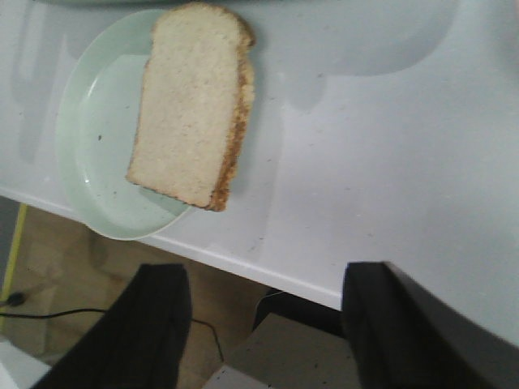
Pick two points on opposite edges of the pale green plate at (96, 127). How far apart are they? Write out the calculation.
Physical span ~ 18.0 cm
Opposite edges: (103, 32), (130, 239)
Span in pixels = sqrt((130 - 103)**2 + (239 - 32)**2) = 209 px
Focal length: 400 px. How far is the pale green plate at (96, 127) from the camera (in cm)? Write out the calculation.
Depth = focal length * physical span / span in pixels = 400 * 18.0 / 209 = 34.4 cm
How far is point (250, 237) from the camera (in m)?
0.278
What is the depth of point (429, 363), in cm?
8.1
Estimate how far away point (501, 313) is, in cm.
20.2
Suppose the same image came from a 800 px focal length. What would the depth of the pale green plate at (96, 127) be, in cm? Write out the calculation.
Depth = focal length * physical span / span in pixels = 800 * 18.0 / 209 = 68.9 cm
